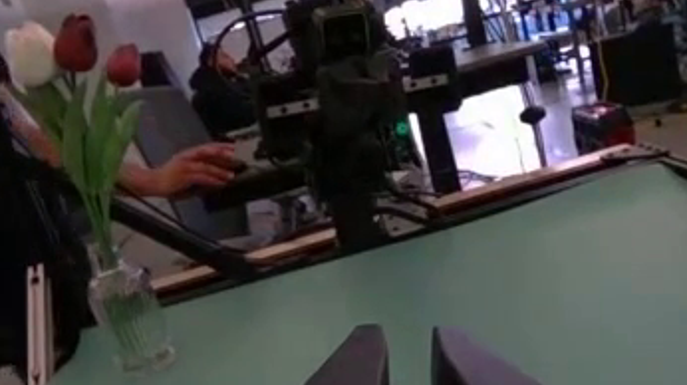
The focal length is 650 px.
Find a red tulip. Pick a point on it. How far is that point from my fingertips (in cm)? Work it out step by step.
Where the fingertips would meet: pixel (414, 351), depth ≈ 10.9 cm
Red tulip: pixel (74, 42), depth ≈ 52.6 cm
Forward = object depth - fingertip depth = 52.6 - 10.9 = 41.7 cm
Right of the fingertips ≈ -23.8 cm
Down from the fingertips ≈ -18.1 cm
Straight-line distance = √(forward² + right² + down²) = √(41.7² + (-23.8)² + (-18.1)²) = 51.3 cm
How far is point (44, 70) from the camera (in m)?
0.528
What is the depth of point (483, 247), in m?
0.682
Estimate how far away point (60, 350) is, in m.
0.735
